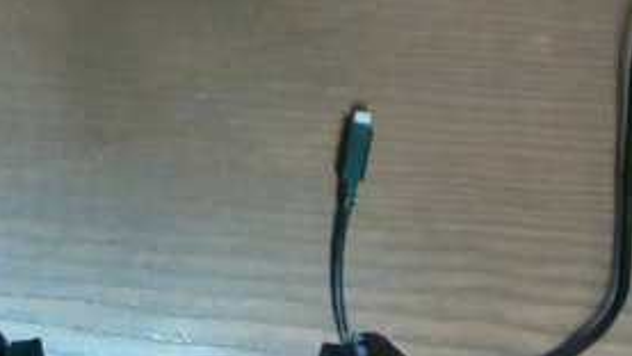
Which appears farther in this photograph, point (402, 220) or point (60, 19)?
point (402, 220)

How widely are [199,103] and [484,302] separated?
13.9 cm

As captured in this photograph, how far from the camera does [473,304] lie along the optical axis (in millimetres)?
314

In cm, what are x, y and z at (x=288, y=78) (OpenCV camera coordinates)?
(-1.1, -3.9, 28.9)

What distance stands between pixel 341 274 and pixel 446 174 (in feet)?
0.192

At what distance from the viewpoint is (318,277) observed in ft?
0.967

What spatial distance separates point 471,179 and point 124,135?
0.458 ft

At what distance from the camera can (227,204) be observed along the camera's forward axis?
0.929 feet

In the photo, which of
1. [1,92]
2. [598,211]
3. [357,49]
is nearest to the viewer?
[1,92]

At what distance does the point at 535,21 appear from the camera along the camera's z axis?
1.052ft

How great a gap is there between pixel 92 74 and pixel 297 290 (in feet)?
0.373

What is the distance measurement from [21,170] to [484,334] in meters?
0.192

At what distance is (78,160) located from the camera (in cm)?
26.5

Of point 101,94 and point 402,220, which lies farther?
point 402,220

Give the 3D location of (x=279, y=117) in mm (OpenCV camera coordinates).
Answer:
(-15, -24, 289)

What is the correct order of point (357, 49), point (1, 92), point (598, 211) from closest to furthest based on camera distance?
point (1, 92) < point (357, 49) < point (598, 211)

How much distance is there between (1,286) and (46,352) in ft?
0.097

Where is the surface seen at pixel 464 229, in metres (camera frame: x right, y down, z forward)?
(0.057, 0.020, 0.313)

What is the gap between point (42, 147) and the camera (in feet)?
0.857

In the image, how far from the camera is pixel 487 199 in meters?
0.316

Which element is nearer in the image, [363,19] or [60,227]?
[60,227]

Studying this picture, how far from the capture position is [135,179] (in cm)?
27.2

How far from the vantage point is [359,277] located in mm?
300
